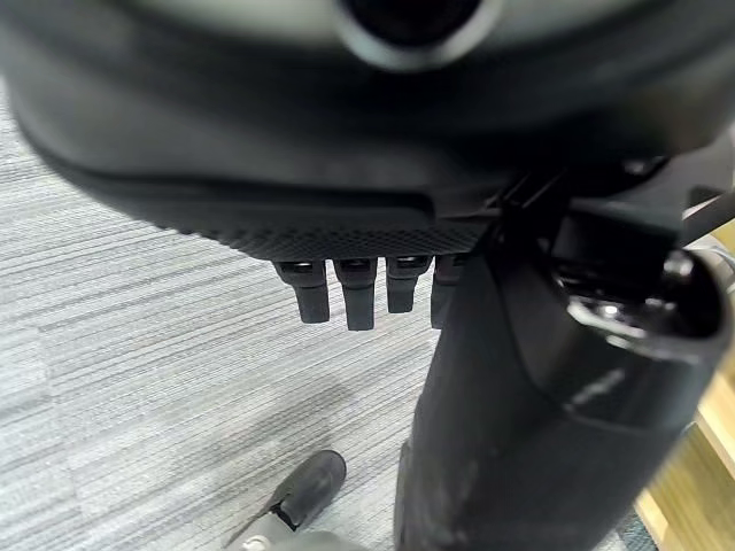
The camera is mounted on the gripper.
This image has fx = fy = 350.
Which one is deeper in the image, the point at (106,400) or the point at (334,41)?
the point at (106,400)
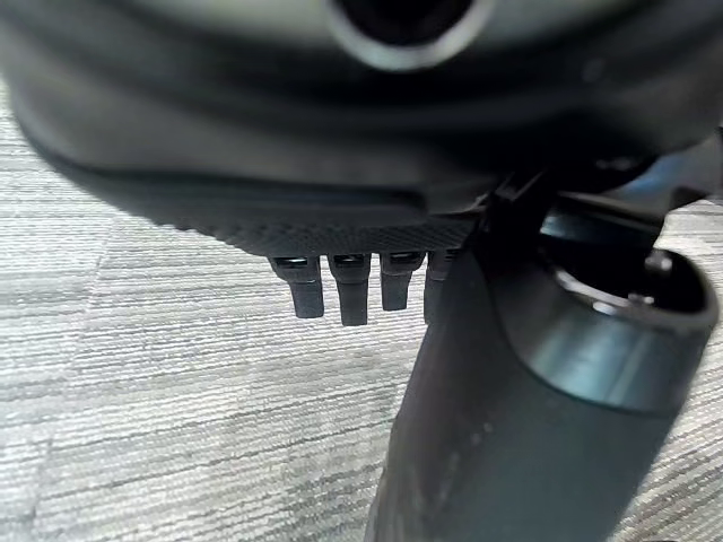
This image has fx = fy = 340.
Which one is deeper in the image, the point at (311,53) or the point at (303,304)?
the point at (303,304)
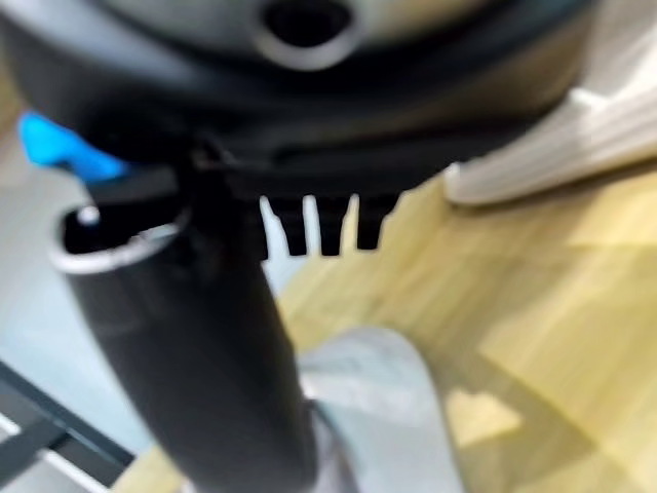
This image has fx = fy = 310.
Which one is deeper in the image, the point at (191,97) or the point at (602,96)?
the point at (602,96)
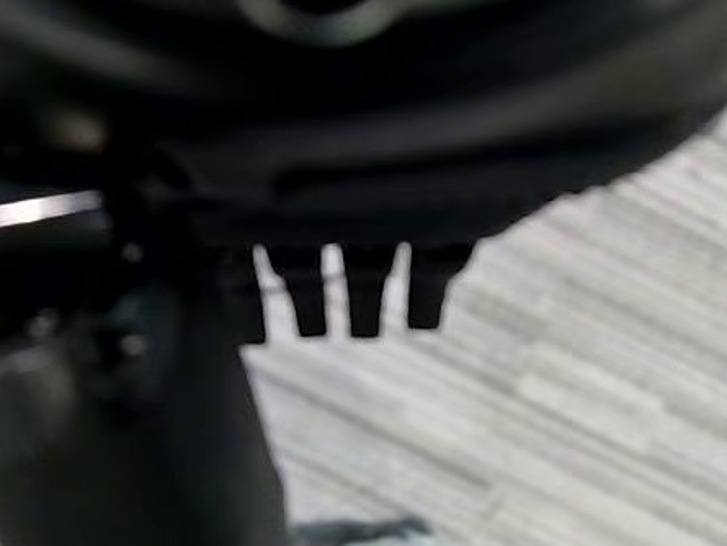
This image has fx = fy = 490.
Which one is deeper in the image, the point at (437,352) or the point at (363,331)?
the point at (437,352)
